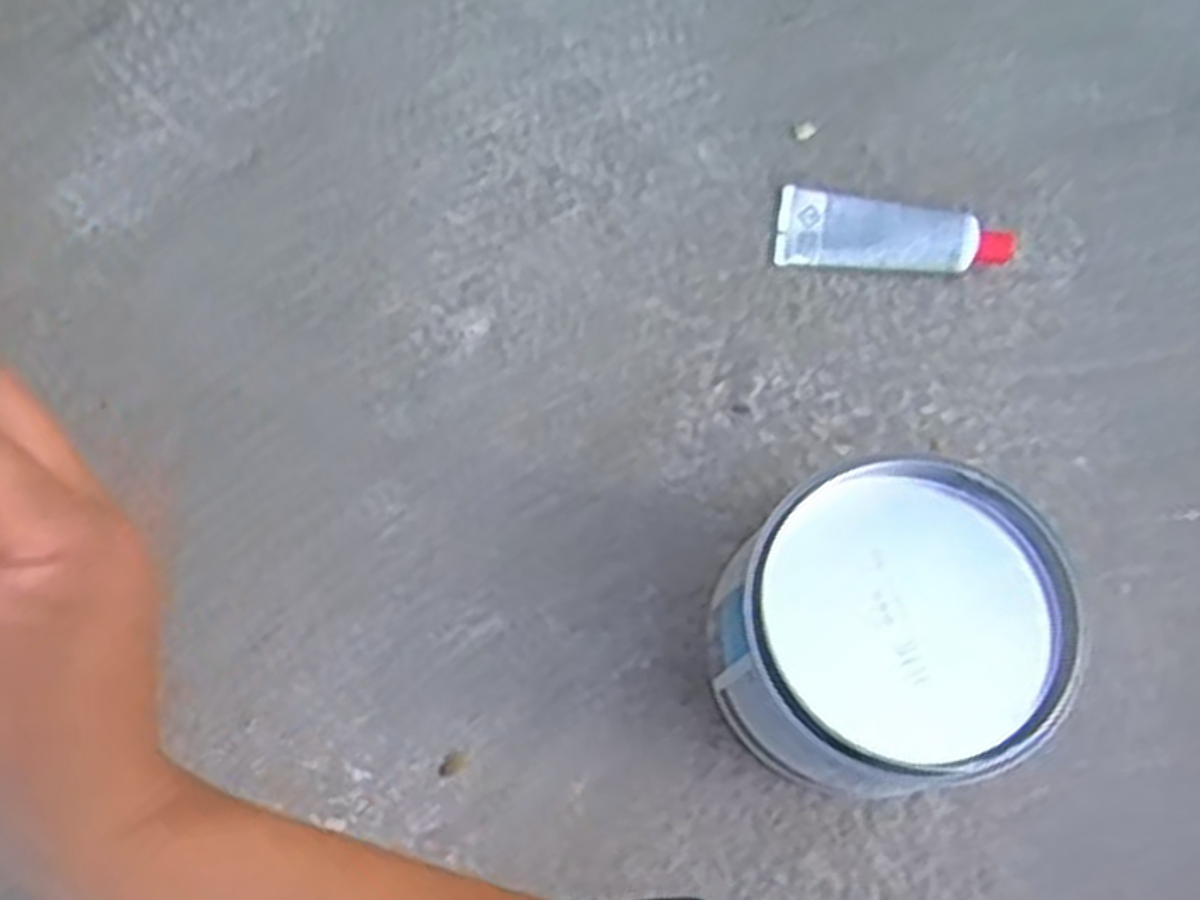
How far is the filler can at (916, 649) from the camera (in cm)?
60.4
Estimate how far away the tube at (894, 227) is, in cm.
68.5
